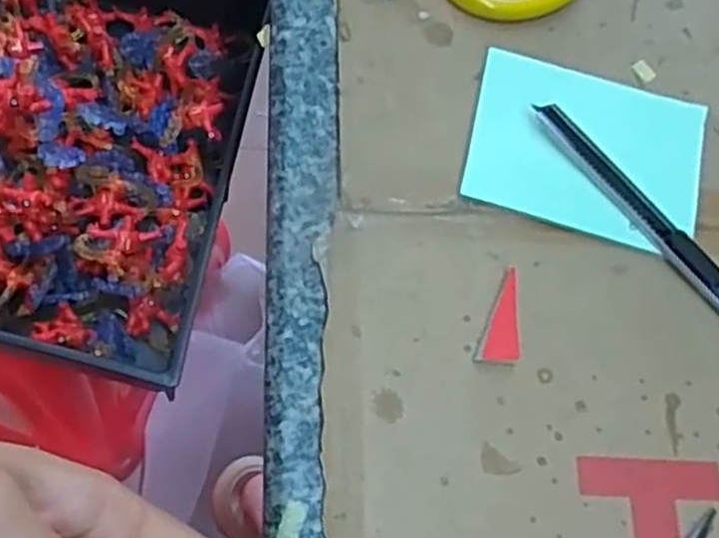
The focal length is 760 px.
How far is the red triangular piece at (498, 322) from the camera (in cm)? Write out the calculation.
Opposite edges: (513, 268), (487, 364)
Physical span ≈ 3.9 cm
Apparent span = √((513 − 487)² + (364 − 268)²) = 99 px
Depth = focal length × physical span ÷ apparent span = 760 × 3.9 ÷ 99 = 29.9 cm
